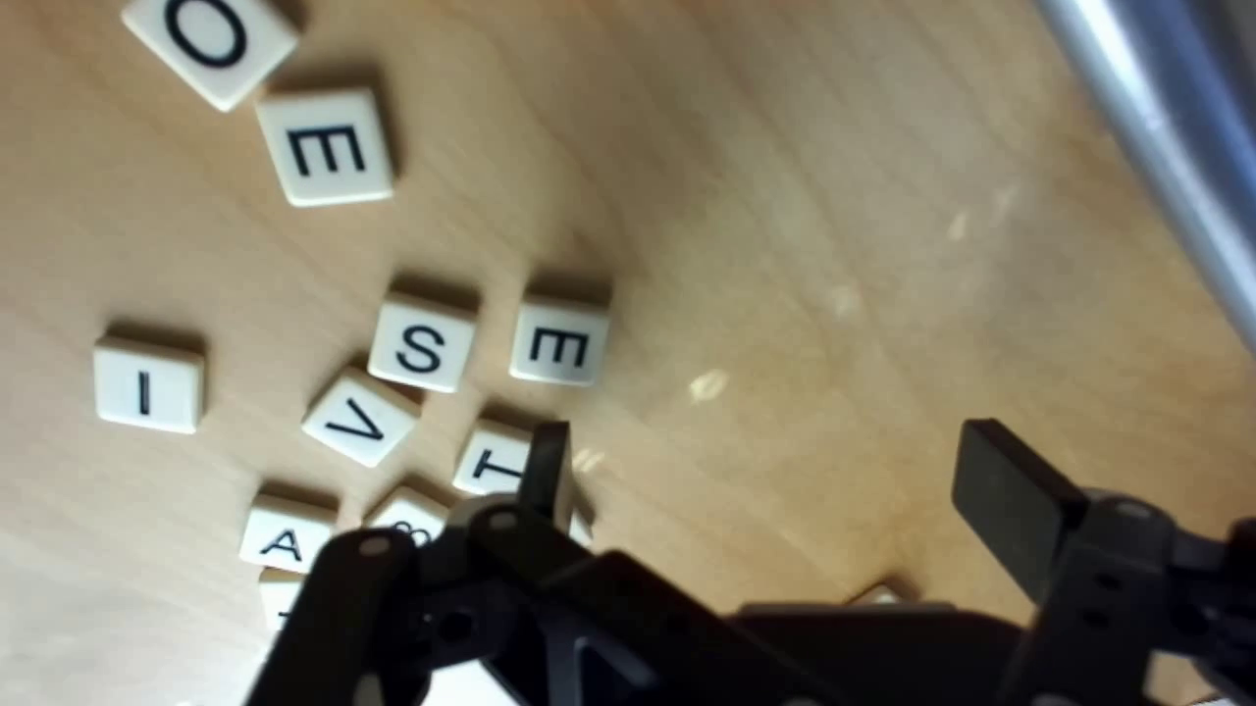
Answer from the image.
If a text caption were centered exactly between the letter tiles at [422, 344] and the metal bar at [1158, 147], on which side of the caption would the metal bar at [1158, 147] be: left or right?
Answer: right
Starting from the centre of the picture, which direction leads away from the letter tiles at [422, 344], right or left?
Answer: right
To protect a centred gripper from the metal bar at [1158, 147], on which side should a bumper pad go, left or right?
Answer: right
